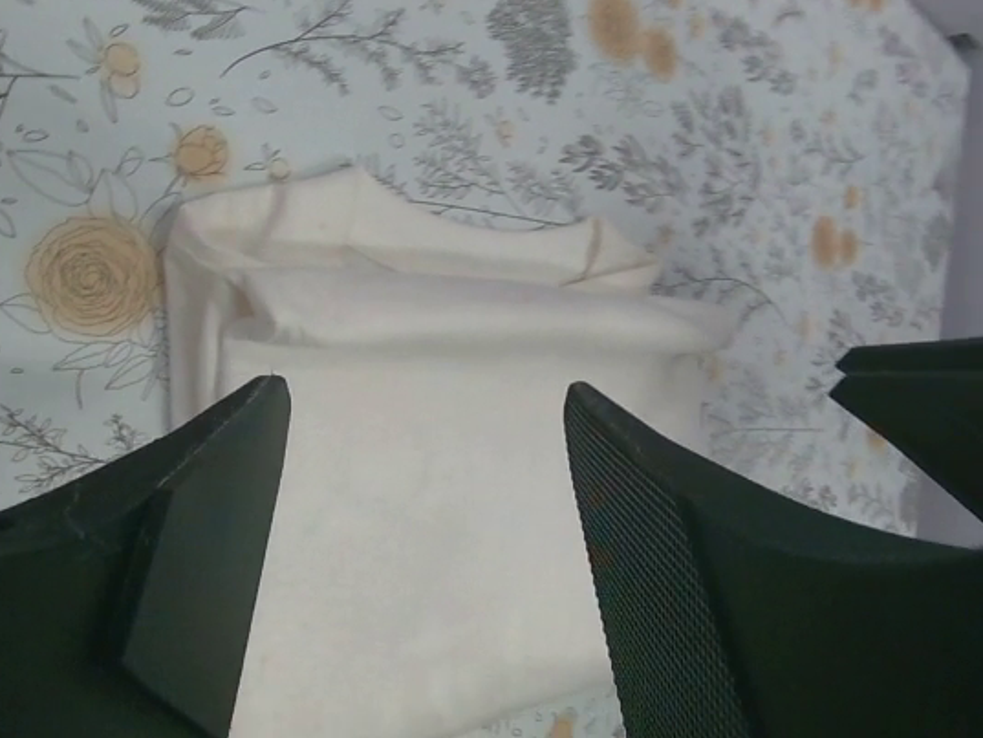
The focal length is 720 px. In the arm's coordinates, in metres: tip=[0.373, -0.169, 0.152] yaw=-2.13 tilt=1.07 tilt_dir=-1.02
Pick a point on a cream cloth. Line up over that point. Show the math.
Cream cloth: pixel (427, 597)
Where the gripper would land: (191, 367)
Gap right in the picture ≈ 0.088 m
Gap up in the picture ≈ -0.093 m
Picture right, in the arm's axes = (cos(yaw), sin(yaw)) = (cos(-2.13), sin(-2.13)) = (-0.531, -0.848)
Picture up, in the arm's axes = (-sin(yaw), cos(yaw)) = (0.848, -0.531)
Move = gap right · picture right + gap up · picture up = 0.088 · (-0.531, -0.848) + (-0.093) · (0.848, -0.531) = (-0.126, -0.025) m
New position = tip + move = (0.373, -0.169) + (-0.126, -0.025) = (0.247, -0.194) m
Length of the move = √((-0.126)² + (-0.025)²) = 0.128 m
Lined up already (within 0.02 m)? 0.128 ≥ 0.02, so no
